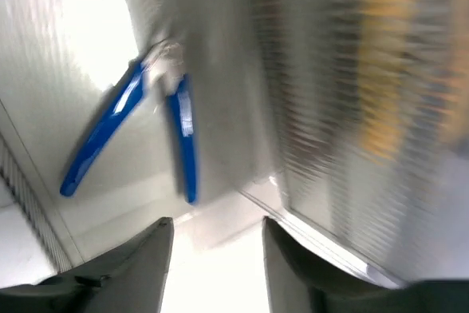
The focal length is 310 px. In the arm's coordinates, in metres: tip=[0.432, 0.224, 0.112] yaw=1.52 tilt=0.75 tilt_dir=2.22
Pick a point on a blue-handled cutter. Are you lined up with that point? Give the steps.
Blue-handled cutter: pixel (163, 62)
Spot straight below the gripper: (139, 165)
Error right in the image ≈ 0.024 m
Error up in the image ≈ 0.068 m
Image right, in the arm's axes = (cos(yaw), sin(yaw)) = (cos(1.52), sin(1.52)) = (0.051, 0.999)
Image up, in the arm's axes = (-sin(yaw), cos(yaw)) = (-0.999, 0.051)
Move = error right × image right + error up × image up = 0.024 × (0.051, 0.999) + 0.068 × (-0.999, 0.051) = (-0.067, 0.027) m
New position = tip + move = (0.432, 0.224) + (-0.067, 0.027) = (0.365, 0.251) m
Length of the move = √((-0.067)² + 0.027²) = 0.072 m
Lined up (within 0.02 m)? 0.072 ≥ 0.02, so no
